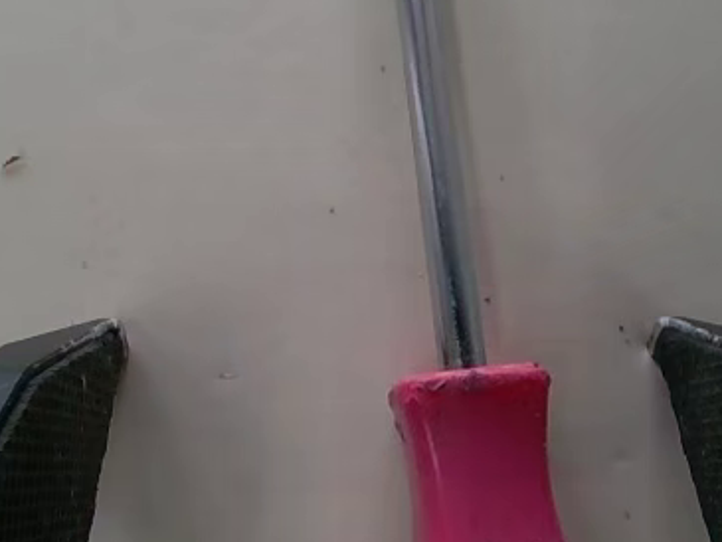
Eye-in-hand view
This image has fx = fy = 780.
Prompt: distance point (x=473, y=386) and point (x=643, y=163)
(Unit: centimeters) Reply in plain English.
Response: Point (x=473, y=386) and point (x=643, y=163) are 4.1 cm apart.

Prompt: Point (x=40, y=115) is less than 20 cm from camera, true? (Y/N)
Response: Y

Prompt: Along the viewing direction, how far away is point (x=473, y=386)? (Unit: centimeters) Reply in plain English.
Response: The distance from the camera to point (x=473, y=386) is 9.1 cm.

